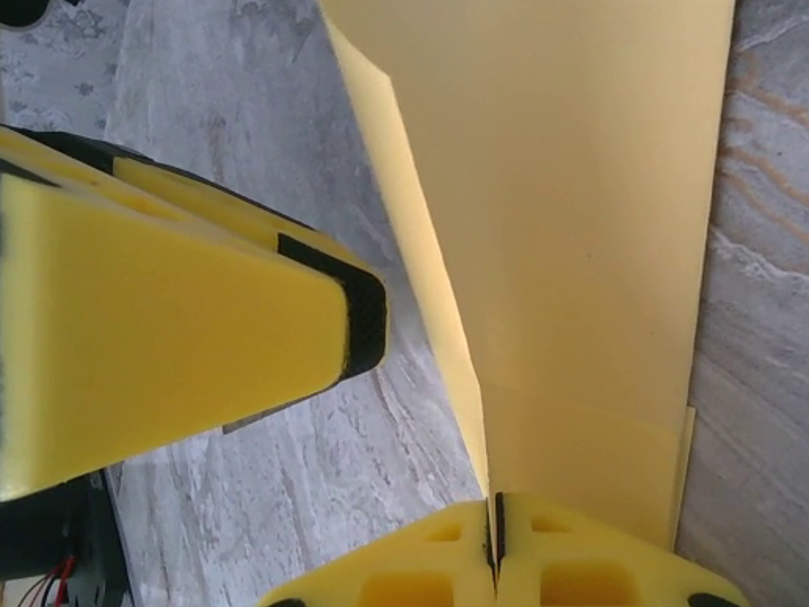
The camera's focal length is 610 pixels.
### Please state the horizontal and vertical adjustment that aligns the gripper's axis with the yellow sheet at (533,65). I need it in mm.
right: 7 mm, up: 63 mm

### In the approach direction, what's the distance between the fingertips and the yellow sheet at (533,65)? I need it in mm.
approx. 46 mm

